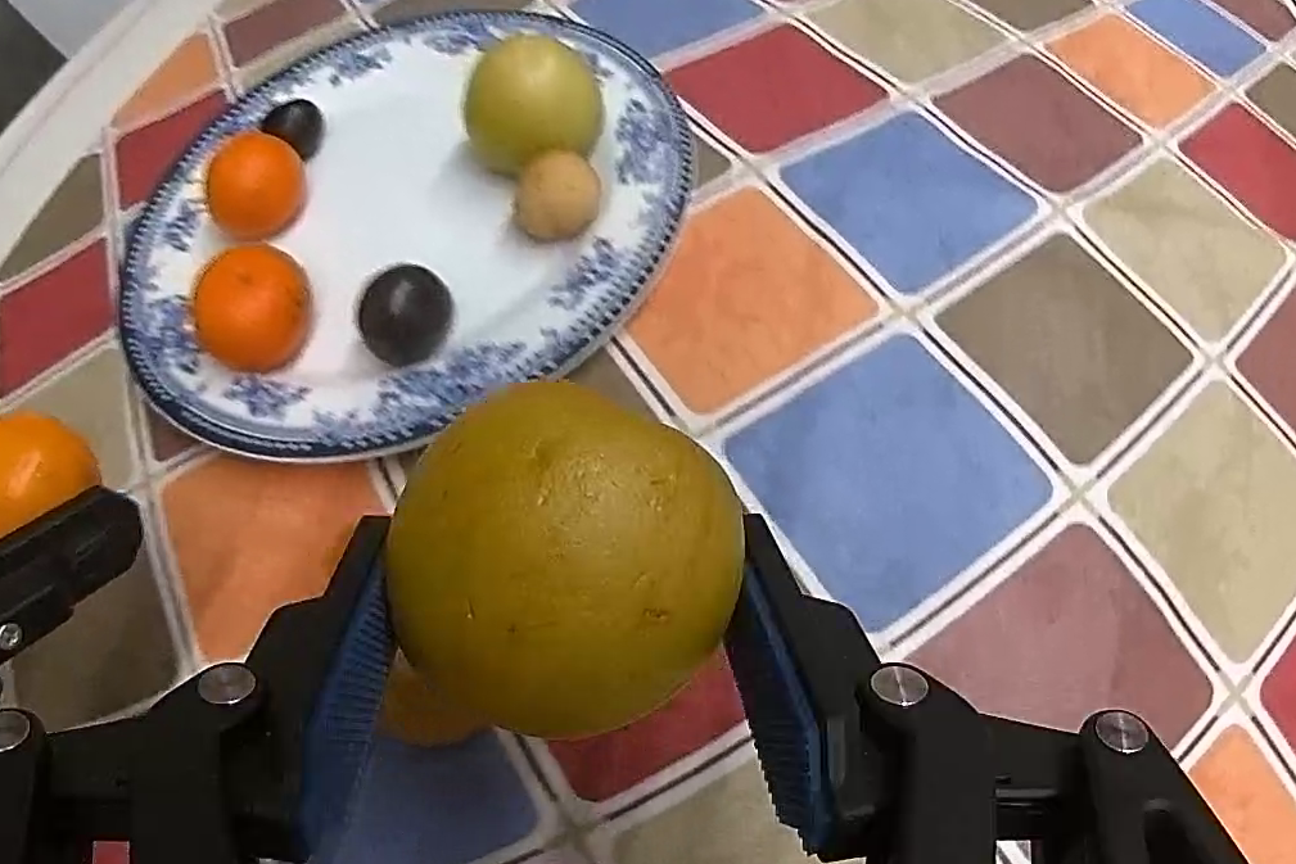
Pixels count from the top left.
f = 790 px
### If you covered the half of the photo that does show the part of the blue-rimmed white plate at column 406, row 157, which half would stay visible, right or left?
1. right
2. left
1

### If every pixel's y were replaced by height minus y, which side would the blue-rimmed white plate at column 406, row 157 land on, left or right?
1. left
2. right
1

